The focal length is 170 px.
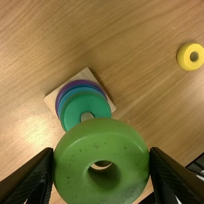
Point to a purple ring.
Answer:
(57, 101)

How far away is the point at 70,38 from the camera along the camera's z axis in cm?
25.8

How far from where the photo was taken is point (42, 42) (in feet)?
0.82

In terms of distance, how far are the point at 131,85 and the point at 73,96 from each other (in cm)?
14.1

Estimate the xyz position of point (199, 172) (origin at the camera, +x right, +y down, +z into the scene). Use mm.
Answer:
(217, 156, 370)

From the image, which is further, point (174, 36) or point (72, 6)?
point (174, 36)

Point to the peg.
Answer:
(86, 116)

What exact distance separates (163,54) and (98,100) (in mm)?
179

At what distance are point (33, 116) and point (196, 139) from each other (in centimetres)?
32.2

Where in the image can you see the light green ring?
(70,153)

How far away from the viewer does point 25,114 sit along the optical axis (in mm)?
264

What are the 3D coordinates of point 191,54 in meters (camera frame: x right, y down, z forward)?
(0.157, -0.084, 0.291)

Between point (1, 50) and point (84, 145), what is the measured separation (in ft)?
0.77

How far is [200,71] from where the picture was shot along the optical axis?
319mm

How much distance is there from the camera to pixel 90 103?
182 mm

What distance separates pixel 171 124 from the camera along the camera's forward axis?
326 mm

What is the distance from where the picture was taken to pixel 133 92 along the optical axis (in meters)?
0.30

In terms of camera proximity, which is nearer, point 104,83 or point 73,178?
point 73,178

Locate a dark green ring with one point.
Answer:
(74, 106)

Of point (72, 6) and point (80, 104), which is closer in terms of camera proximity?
point (80, 104)

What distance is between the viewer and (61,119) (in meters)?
0.18
